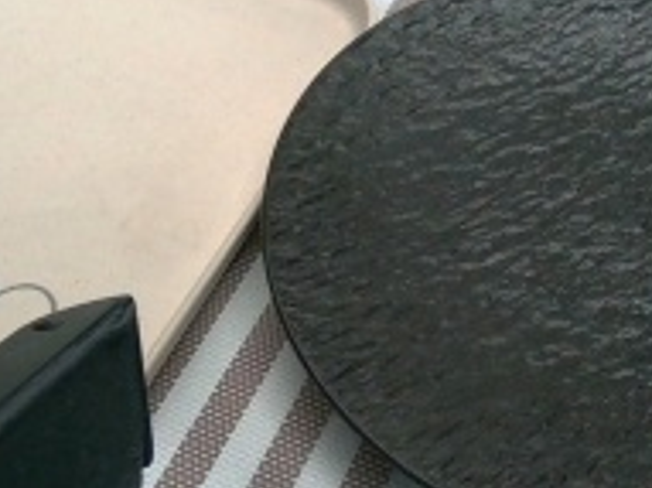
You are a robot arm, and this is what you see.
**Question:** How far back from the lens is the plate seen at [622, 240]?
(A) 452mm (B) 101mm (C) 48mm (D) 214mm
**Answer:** (D)

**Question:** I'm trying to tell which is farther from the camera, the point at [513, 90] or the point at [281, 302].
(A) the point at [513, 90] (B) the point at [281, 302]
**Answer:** (A)

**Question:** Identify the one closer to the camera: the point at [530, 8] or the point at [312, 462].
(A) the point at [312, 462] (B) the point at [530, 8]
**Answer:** (A)

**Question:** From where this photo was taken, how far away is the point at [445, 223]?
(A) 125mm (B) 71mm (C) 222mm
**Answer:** (C)

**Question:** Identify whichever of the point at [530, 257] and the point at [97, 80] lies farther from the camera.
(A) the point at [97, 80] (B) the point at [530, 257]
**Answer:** (A)

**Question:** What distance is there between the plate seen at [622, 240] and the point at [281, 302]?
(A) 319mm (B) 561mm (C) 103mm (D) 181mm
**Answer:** (C)

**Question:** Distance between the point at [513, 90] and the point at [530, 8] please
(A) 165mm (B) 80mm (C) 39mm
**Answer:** (C)

